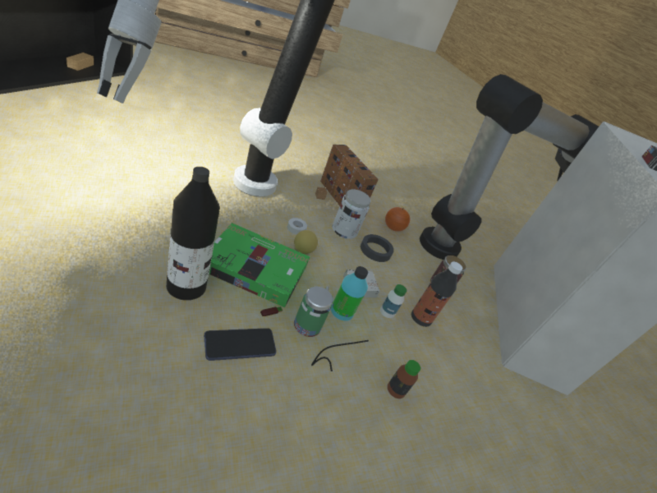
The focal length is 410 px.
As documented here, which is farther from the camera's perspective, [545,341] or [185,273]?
[545,341]

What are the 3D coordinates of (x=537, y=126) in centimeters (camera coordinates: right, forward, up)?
(55.9, 109.2, 32.0)

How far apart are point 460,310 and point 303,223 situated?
1.716 feet

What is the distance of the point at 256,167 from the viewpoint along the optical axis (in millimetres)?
1260

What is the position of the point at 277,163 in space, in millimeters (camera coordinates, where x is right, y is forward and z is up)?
(-188, 1495, 302)

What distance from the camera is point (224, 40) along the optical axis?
2123mm

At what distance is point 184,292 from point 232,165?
62.8 centimetres

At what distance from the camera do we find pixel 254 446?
2.351ft

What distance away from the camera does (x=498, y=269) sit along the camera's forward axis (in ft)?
4.452

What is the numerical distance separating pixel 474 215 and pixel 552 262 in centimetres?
28.6

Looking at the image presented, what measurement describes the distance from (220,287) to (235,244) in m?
0.122

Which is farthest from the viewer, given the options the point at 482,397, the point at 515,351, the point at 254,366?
the point at 515,351

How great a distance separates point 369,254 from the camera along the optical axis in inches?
48.18

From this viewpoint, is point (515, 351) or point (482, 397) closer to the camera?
point (482, 397)

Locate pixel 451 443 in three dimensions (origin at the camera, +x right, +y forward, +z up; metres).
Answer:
(0.253, 0.840, -0.405)

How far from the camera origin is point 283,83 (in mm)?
1128

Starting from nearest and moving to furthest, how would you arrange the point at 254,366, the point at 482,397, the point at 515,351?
the point at 254,366 → the point at 482,397 → the point at 515,351

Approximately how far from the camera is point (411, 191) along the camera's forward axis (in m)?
1.656

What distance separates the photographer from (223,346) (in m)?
0.840

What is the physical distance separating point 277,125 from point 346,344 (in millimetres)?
651

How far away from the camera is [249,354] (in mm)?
844

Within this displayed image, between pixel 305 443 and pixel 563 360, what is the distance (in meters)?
0.664
